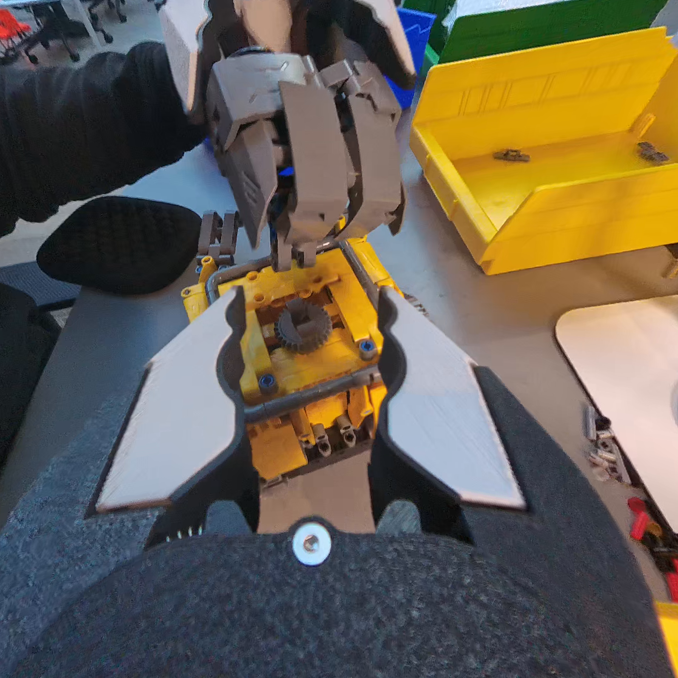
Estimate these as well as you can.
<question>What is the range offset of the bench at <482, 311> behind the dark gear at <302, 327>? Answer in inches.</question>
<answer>The distance from the camera to the bench at <482, 311> exceeds that to the dark gear at <302, 327> by 5.7 inches.</answer>
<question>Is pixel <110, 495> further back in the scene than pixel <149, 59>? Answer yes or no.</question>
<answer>No</answer>
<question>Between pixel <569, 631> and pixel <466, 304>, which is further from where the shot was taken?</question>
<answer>From the camera's viewpoint, the farther of pixel <466, 304> and pixel <569, 631> is pixel <466, 304>.</answer>
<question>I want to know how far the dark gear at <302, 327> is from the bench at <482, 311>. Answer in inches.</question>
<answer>The estimated distance from the bench at <482, 311> to the dark gear at <302, 327> is 8.0 inches.</answer>
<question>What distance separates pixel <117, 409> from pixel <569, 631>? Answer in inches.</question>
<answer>Pixel <569, 631> lies at a distance from pixel <117, 409> of about 3.4 inches.</answer>
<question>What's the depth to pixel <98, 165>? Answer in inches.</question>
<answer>The camera is separated from pixel <98, 165> by 11.5 inches.</answer>
